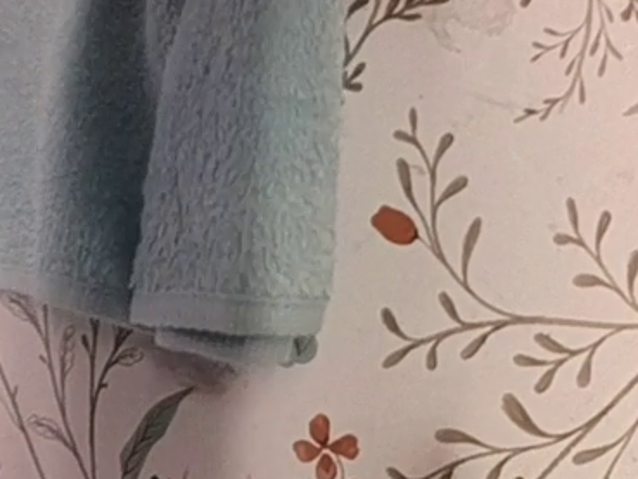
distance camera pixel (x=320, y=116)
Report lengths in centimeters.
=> 11.1 cm
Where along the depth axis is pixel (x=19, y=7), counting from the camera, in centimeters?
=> 17.8 cm
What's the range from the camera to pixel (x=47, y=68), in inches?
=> 6.5 in
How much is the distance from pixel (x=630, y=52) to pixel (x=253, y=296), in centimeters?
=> 10.8 cm
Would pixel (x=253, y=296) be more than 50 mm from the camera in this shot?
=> Yes
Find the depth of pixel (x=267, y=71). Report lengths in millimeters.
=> 109 mm
